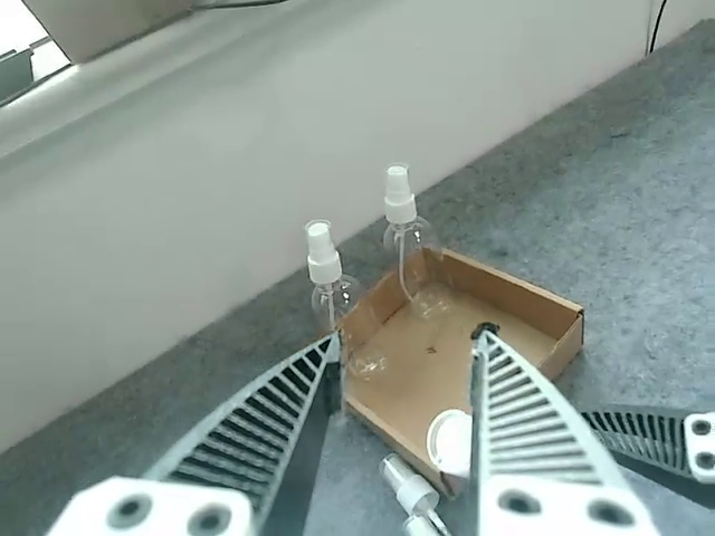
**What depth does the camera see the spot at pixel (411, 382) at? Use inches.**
approx. 15.6 inches

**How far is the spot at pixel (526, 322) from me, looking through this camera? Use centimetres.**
approx. 39.8 centimetres

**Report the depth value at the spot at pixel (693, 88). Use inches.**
approx. 21.5 inches

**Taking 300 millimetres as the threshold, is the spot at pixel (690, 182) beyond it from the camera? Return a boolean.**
true

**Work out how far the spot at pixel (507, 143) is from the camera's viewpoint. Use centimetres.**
approx. 58.7 centimetres

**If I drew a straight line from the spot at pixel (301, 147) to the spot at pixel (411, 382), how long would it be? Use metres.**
approx. 0.243 metres

